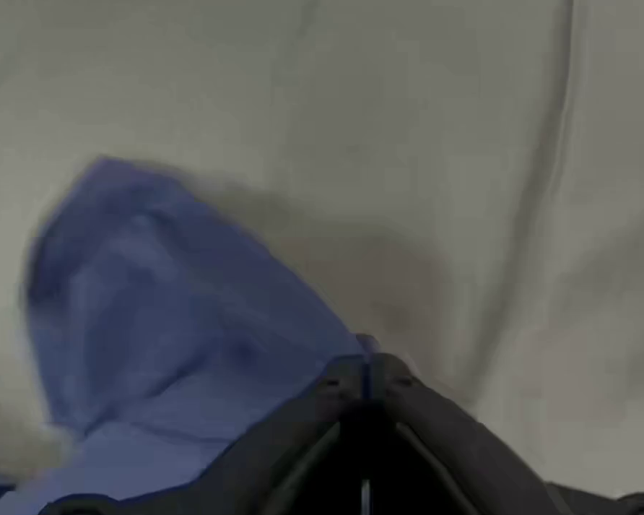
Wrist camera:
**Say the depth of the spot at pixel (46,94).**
12.0 in

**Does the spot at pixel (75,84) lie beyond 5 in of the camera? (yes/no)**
Yes

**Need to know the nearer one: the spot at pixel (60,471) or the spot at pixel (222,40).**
The spot at pixel (60,471)

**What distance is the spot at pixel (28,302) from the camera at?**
8.5 in

